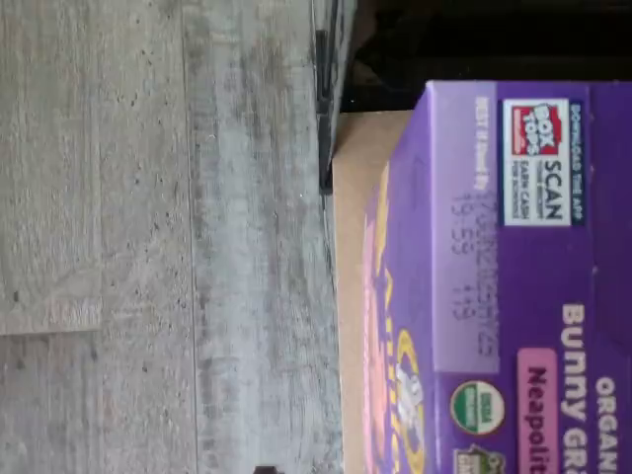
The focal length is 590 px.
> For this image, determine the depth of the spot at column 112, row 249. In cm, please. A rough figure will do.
38 cm
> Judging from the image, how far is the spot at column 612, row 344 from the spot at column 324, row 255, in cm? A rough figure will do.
28 cm
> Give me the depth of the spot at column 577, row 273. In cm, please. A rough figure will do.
12 cm
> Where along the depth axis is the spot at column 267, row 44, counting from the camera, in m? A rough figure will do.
0.40 m
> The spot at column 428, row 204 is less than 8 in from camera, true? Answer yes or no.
Yes
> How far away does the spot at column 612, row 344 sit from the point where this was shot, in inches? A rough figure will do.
5 in
